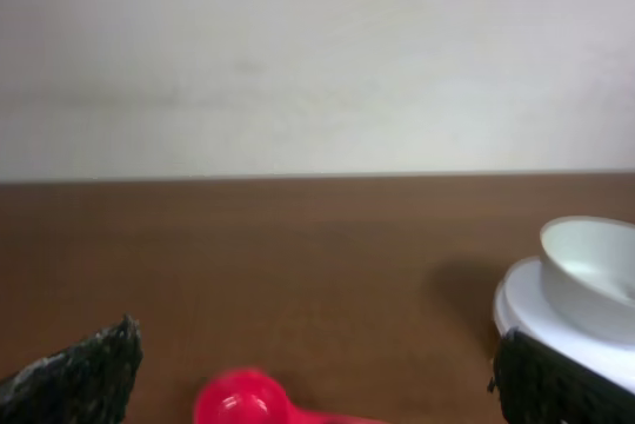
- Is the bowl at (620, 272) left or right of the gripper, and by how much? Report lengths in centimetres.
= right 26.5
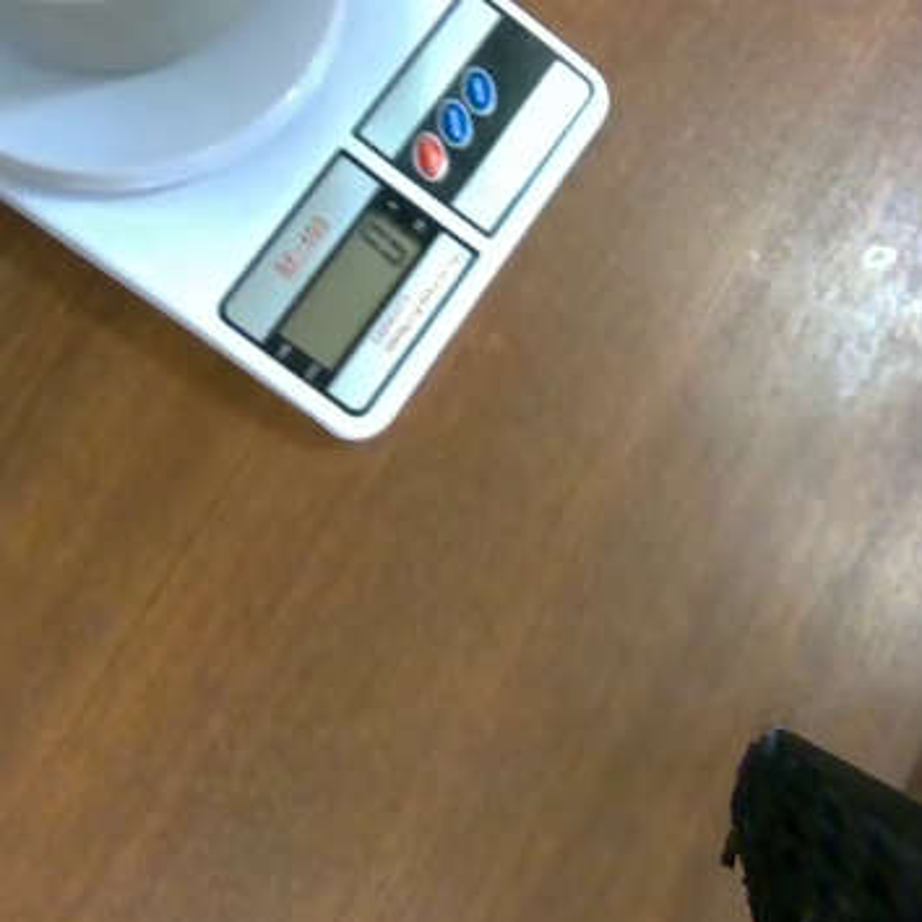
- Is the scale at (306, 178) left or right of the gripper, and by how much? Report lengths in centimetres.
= left 1.5
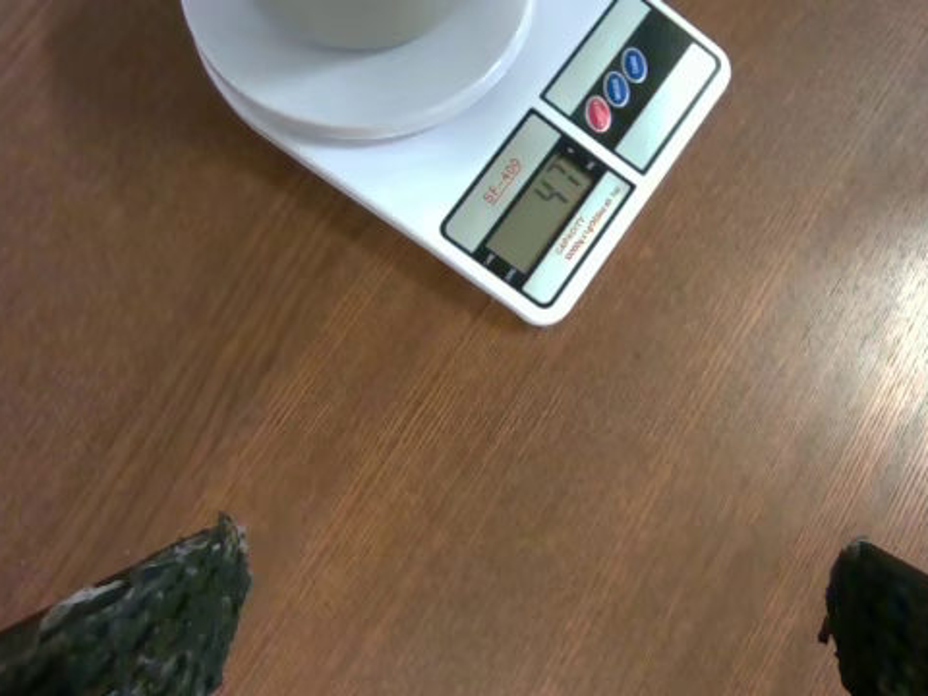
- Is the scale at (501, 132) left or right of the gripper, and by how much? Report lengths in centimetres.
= left 1.9
